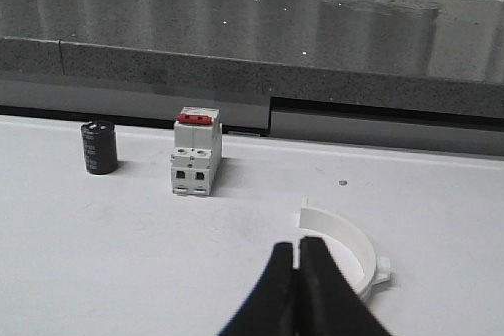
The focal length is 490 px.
Operator: Could you tell me how long the red switch is in the real world? Answer in a sentence.
Robot: Taking its longest dimension, the red switch measures about 0.083 m.
Operator: Can u tell how long the black cylinder is
Answer in a sentence.
Robot: The longest measurement of the black cylinder is around 0.054 m.
Operator: What is the true 3D distance from the red switch at (194, 150) to the black cylinder at (100, 146)? Answer in a sentence.
Robot: Between the red switch and the black cylinder, the distance is 0.092 m.
